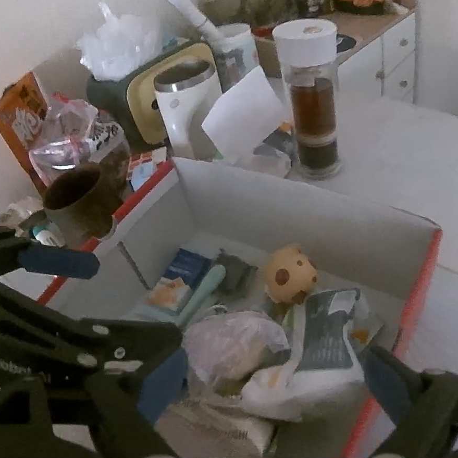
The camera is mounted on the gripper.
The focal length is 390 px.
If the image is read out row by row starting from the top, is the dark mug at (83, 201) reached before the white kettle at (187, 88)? no
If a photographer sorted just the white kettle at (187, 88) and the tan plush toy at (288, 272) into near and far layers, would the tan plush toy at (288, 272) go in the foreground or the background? the foreground
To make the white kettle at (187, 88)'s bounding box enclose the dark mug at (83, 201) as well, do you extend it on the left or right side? left
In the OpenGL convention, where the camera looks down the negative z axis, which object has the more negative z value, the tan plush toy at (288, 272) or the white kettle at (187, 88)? the white kettle
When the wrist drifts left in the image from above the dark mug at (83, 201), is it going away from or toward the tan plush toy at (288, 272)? away from
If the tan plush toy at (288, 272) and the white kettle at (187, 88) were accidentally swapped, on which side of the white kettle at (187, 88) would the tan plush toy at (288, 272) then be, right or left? left
